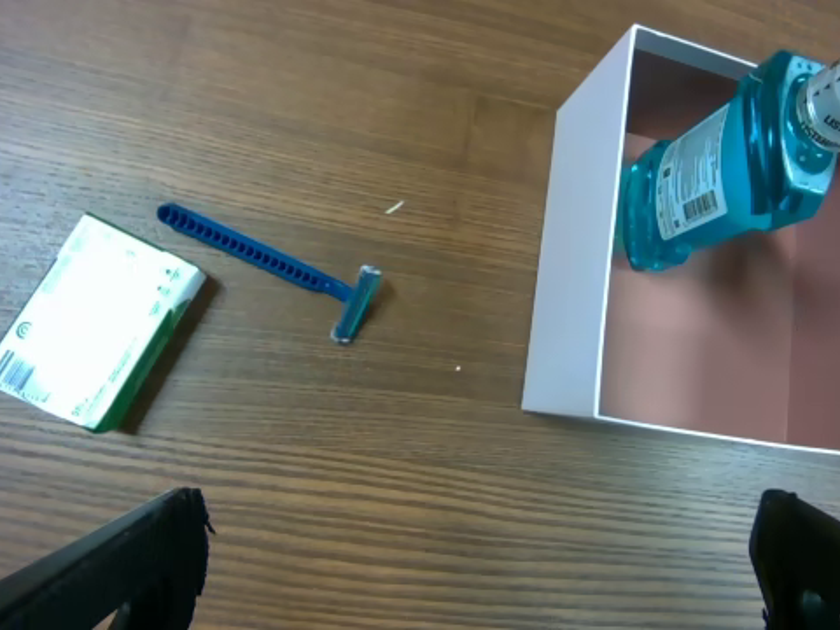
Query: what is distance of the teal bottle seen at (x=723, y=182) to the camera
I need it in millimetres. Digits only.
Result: 263
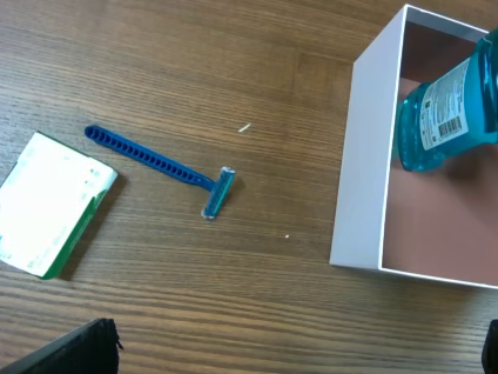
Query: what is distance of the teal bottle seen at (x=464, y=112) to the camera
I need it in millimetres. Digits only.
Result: 264
